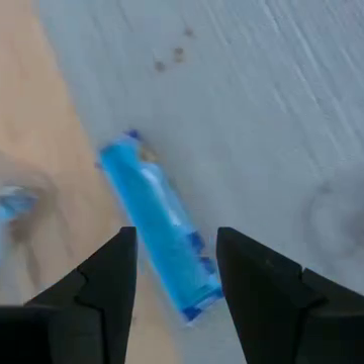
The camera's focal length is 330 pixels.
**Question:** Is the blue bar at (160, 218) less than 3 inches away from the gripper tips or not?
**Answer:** no

